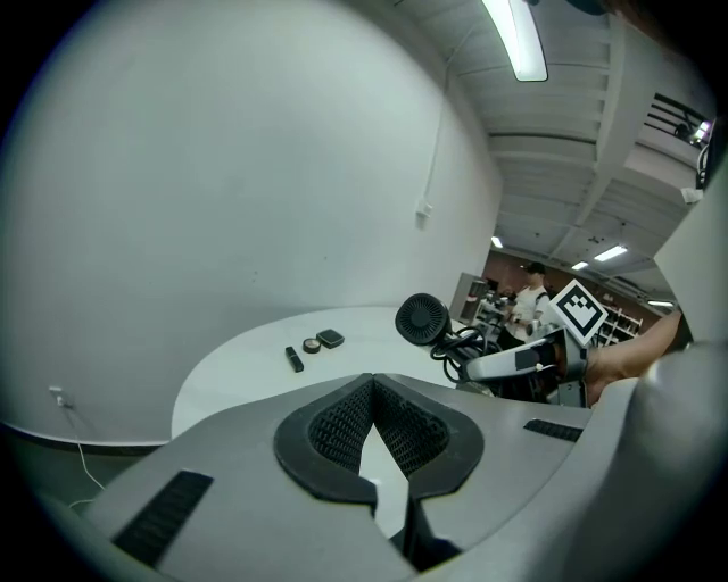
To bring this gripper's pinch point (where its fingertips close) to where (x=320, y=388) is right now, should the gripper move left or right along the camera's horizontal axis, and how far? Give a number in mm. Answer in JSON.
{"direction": "left", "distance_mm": 33}

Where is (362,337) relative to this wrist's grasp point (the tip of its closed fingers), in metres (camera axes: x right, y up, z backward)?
(-0.022, -0.105, -0.466)

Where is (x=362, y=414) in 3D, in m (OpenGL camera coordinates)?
(-0.002, -0.069, -0.083)

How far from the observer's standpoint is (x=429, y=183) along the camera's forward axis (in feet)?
2.86

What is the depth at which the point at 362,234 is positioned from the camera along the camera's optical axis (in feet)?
2.35

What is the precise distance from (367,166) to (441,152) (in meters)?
0.64

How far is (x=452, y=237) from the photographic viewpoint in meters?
1.26

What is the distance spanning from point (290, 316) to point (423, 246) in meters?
0.86

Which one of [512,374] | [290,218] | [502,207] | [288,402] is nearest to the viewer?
[288,402]

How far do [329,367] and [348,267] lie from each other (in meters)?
0.44

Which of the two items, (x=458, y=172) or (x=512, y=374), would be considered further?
(x=458, y=172)

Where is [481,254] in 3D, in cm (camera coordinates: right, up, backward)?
(151.1, 48.4, -197.9)

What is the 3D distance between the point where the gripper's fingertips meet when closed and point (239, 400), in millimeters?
308

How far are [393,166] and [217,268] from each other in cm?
80.4

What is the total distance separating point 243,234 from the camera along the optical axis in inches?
17.08

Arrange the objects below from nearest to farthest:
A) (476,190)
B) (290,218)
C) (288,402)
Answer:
(288,402) < (290,218) < (476,190)

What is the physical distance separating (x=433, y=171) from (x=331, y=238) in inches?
30.60

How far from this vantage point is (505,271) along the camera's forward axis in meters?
4.45

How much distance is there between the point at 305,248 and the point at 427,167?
32.26 inches

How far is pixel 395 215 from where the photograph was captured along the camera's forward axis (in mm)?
795

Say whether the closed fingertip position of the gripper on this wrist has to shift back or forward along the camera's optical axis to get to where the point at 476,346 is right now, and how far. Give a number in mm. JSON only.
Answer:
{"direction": "forward", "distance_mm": 89}

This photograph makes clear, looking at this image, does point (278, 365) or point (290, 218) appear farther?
point (290, 218)

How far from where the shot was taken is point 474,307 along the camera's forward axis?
1.94 metres

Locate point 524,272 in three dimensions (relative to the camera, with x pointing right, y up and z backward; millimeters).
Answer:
(4764, 562, -4064)

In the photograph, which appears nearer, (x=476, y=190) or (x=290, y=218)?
(x=290, y=218)

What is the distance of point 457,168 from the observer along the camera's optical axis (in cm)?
101.9

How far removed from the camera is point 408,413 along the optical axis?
0.223ft
